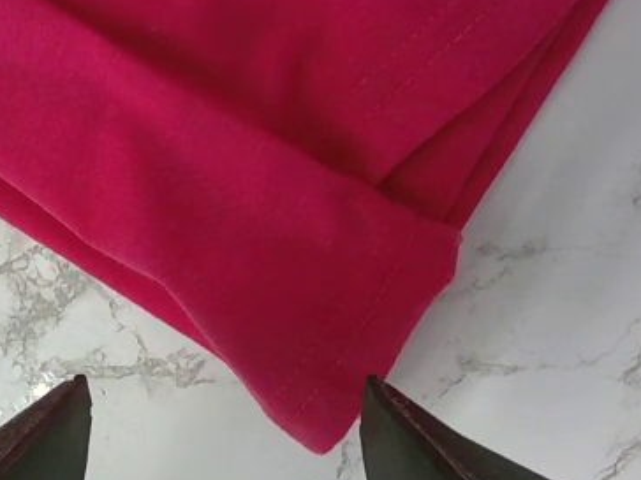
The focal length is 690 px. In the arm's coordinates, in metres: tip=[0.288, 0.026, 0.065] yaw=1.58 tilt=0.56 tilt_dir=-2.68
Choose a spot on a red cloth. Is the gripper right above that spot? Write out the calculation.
Red cloth: pixel (249, 97)
Where the gripper would land: (255, 346)
Offset right in the image ≈ -0.006 m
Offset up in the image ≈ 0.060 m
Image right, in the arm's axes = (cos(yaw), sin(yaw)) = (cos(1.58), sin(1.58)) = (-0.009, 1.000)
Image up, in the arm's axes = (-sin(yaw), cos(yaw)) = (-1.000, -0.009)
Move = offset right * image right + offset up * image up = -0.006 * (-0.009, 1.000) + 0.060 * (-1.000, -0.009) = (-0.060, -0.007) m
Goal = tip + move = (0.288, 0.026) + (-0.060, -0.007) = (0.228, 0.019) m
Distance to move = sqrt((-0.060)^2 + (-0.007)^2) = 0.060 m
Lined up (within 0.02 m)? 0.060 >= 0.02, so no
